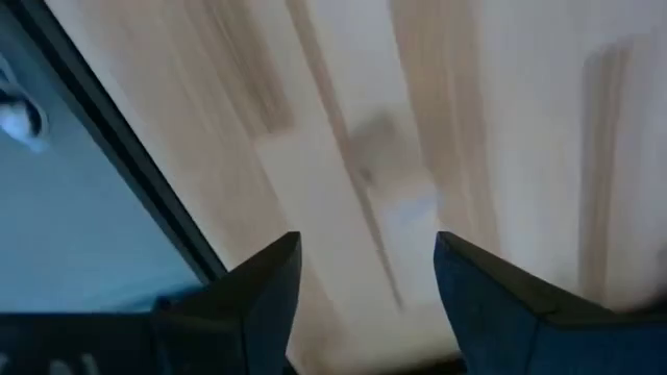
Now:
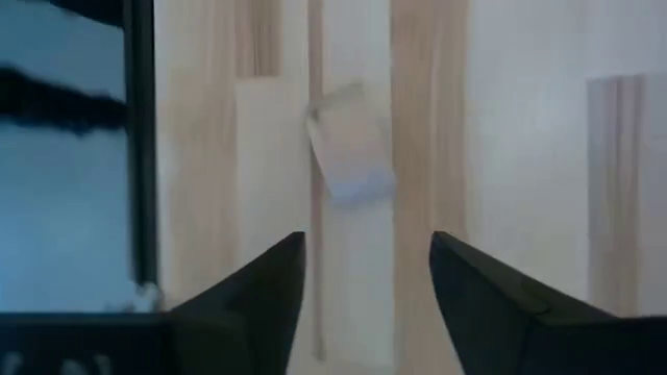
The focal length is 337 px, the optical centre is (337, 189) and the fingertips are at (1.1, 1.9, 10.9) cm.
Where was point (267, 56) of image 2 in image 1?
[275, 112]
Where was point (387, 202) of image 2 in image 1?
[433, 212]
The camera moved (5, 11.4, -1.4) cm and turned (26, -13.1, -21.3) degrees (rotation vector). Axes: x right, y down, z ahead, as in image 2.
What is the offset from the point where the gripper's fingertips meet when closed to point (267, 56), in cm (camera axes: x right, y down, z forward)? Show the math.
Same point in image 1: (275, 112)
Lens distortion: small
With the camera's turn undone = (275, 112) rotated by (-26, 13.1, 21.3) degrees = (356, 262)
Disparity in y = 262 - 56 = 206 px
Pixels from centre = 262 - 189 = 73 px
Depth = (focal length · move down - pixels from centre · move ahead) / disparity = (337 · 11.4 - 73 · (-1.4)) / 206 = (3841.8 - (-102.2)) / 206 = 3944 / 206 = 19.1 cm
Right of the camera = (x - centre x) · depth / focal length = (267 - 337) · 19.1 / 337 = -4.0 cm
Down from the camera = (y - centre y) · depth / focal length = (56 - 189) · 19.1 / 337 = -7.5 cm
Offset = (right, down, depth) - fingertips = (-4.0, -7.5, 19.1) - (1.1, 1.9, 10.9) = (-5.1, -9.4, 8.2) cm
Would the fingertips close on that exact spot? no
